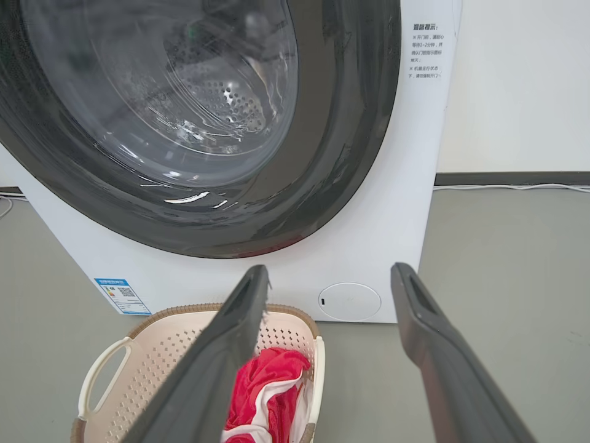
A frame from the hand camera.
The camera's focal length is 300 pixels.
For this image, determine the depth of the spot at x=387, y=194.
Roughly 36.5 cm.
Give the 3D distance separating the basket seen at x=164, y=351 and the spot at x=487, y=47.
Roughly 83.2 cm.
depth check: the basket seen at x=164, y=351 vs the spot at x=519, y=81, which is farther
The spot at x=519, y=81.
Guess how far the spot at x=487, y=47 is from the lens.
Roughly 58.1 cm.
